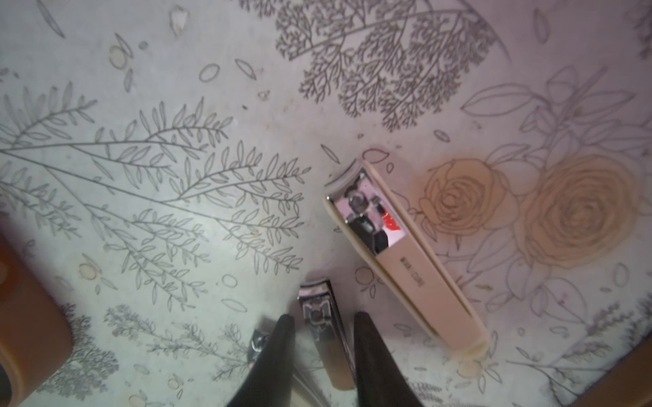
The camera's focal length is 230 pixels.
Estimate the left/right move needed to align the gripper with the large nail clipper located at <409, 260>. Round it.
1 in to the right
